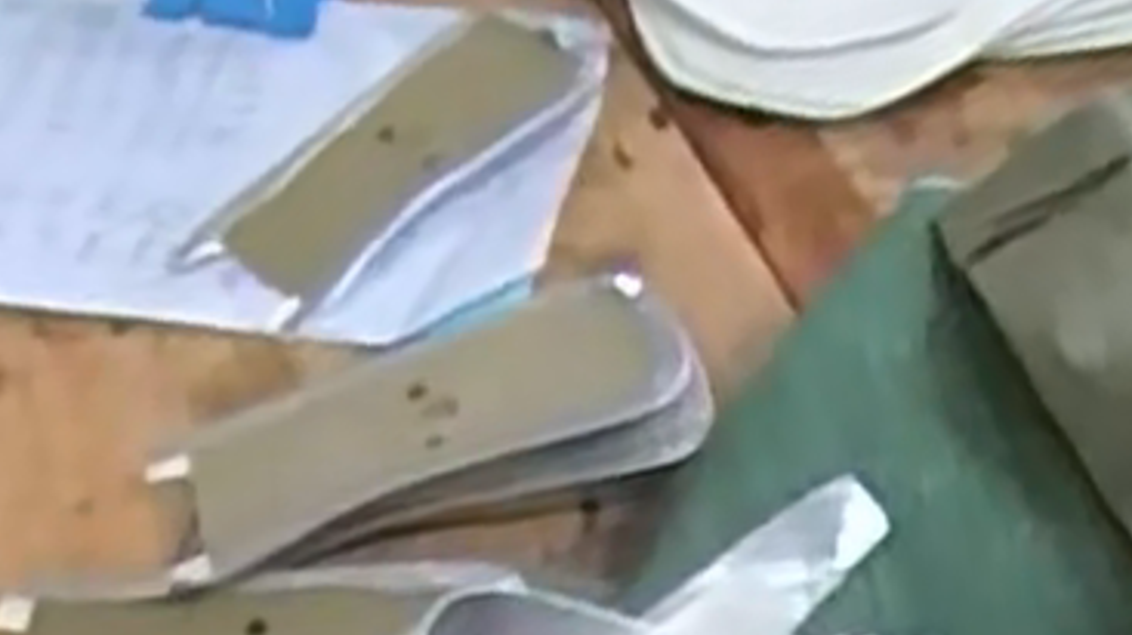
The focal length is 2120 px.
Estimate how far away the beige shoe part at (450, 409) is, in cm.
46.3
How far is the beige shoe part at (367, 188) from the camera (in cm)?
55.8
